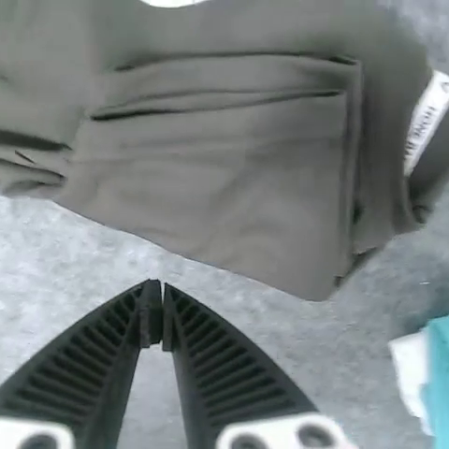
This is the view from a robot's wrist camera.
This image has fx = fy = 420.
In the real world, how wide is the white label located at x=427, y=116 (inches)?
0.5 inches, roughly.
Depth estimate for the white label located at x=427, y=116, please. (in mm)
Its depth is about 188 millimeters.
